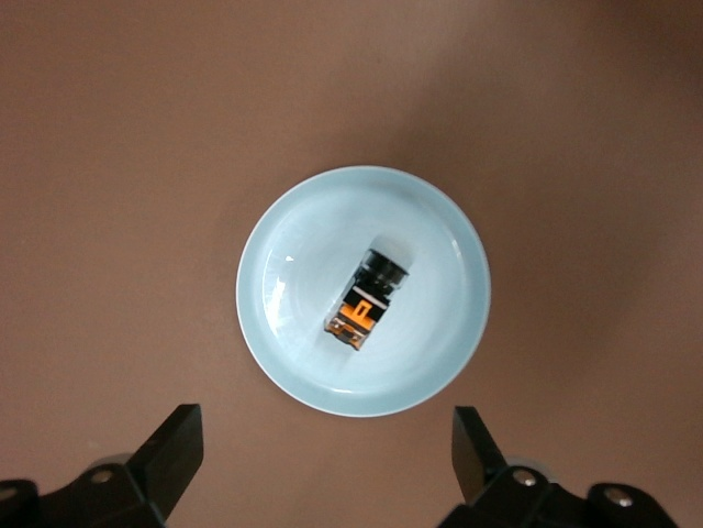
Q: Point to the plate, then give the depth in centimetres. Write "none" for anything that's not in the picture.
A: column 298, row 254, 31.6 cm
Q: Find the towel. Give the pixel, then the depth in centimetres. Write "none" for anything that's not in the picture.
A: none
